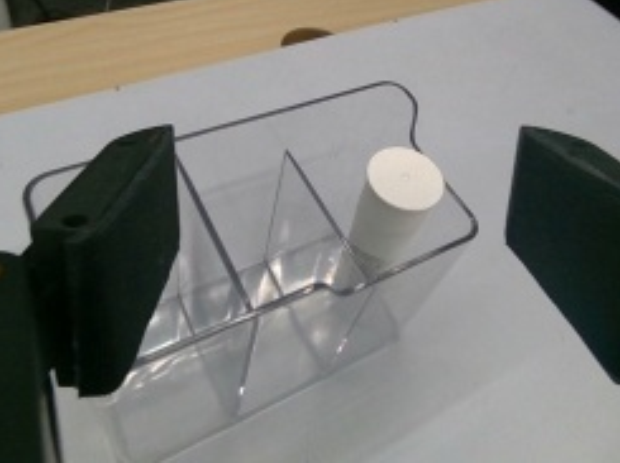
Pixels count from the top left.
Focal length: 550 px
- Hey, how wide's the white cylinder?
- I'd estimate 2.1 cm.
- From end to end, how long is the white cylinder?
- It's about 4.0 cm long.
